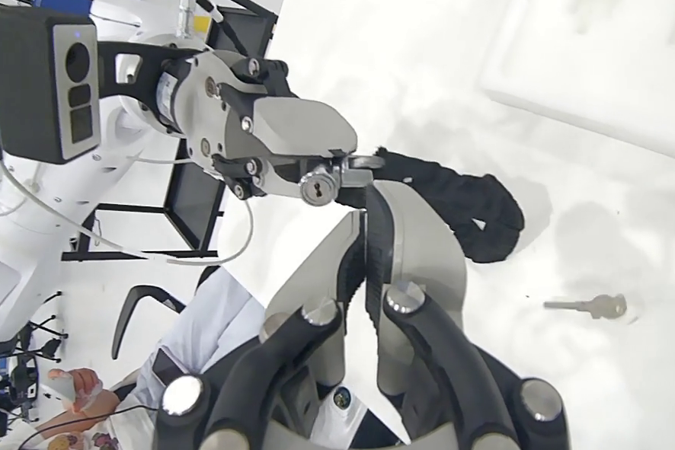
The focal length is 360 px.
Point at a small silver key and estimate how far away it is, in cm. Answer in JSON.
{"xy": [588, 305], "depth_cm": 32.2}
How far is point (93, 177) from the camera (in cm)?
32.8
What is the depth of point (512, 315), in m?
0.365
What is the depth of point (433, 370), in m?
0.073
